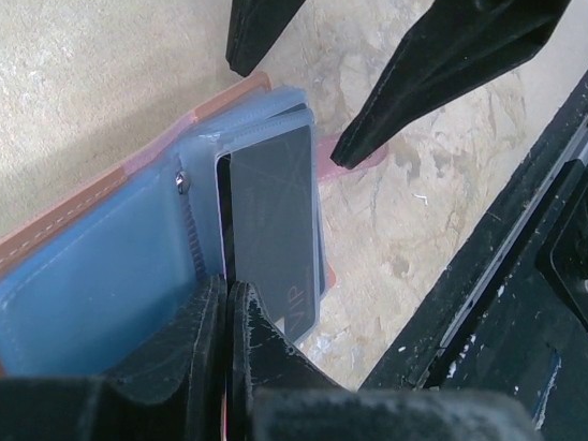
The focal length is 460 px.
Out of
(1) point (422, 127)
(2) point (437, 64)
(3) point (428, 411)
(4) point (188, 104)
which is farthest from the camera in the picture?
(1) point (422, 127)

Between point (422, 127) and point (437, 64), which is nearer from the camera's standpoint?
point (437, 64)

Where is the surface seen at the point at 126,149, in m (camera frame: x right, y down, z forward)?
(-0.068, -0.029, 0.181)

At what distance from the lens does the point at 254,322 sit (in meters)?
0.103

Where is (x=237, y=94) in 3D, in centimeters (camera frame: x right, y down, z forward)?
(-2.1, -4.5, 16.5)

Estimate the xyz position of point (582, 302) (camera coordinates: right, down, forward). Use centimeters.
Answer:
(19.4, 5.5, 33.0)

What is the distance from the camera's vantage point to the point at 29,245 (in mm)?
94

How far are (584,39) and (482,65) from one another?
16.46 inches

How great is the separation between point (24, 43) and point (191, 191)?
101 millimetres

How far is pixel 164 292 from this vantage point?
0.413 ft

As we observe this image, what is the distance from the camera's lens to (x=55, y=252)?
96mm

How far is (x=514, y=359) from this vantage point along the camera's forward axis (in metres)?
0.288

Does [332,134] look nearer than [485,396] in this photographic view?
No

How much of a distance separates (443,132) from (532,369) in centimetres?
15.6

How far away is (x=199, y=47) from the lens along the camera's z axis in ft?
0.698

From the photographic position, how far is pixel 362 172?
25.6cm

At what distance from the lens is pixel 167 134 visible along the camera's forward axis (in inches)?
5.20

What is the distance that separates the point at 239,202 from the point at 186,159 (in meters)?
0.021

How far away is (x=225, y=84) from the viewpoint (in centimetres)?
21.7

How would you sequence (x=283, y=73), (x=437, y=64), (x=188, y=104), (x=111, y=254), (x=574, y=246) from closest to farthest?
(x=111, y=254), (x=437, y=64), (x=188, y=104), (x=283, y=73), (x=574, y=246)

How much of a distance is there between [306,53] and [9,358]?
21.2 centimetres

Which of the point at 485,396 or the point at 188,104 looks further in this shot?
the point at 188,104
